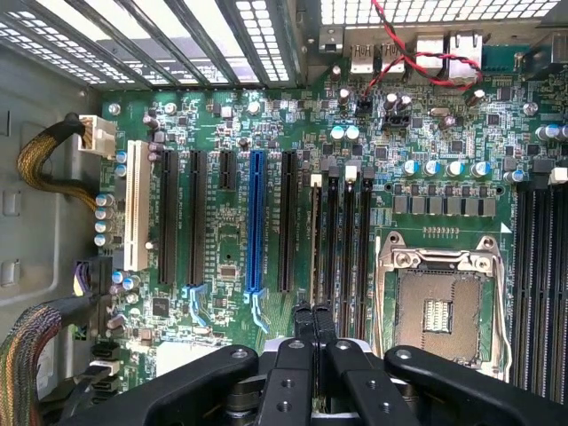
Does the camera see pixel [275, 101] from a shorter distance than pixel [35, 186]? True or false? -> False
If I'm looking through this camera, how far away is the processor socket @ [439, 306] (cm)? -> 21.6 centimeters
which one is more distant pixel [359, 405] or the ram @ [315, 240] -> The ram @ [315, 240]
